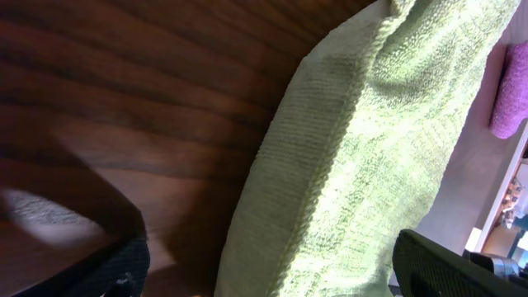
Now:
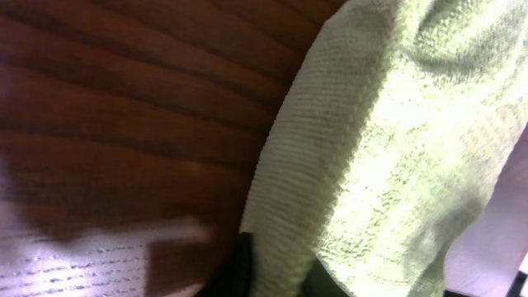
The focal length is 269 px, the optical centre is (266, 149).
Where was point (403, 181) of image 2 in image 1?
[366, 183]
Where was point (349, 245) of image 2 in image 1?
[323, 240]
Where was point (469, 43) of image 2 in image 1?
[414, 69]
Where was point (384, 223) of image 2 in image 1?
[351, 219]
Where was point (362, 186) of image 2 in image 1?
[333, 189]
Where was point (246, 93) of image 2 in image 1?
[238, 120]
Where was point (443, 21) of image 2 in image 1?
[394, 53]
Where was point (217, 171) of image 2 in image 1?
[215, 186]
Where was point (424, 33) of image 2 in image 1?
[380, 61]
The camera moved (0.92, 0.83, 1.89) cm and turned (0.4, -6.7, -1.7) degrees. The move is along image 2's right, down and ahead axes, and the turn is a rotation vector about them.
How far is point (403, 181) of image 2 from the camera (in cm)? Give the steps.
In image 1: (366, 183)
Lens distortion: small
Without the rotation = (366, 183) rotated by (-0.4, 6.7, 1.7) degrees = (403, 190)
Parallax in y = 190 - 181 = 9 px, too small to triangulate
Depth by eye ≈ 17.5 cm
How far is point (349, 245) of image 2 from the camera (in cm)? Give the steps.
In image 1: (323, 240)
Lens distortion: small
Without the rotation = (323, 240) rotated by (-0.4, 6.7, 1.7) degrees = (354, 247)
Parallax in x = 354 - 349 = 5 px, too small to triangulate
Depth by eye ≈ 16.3 cm
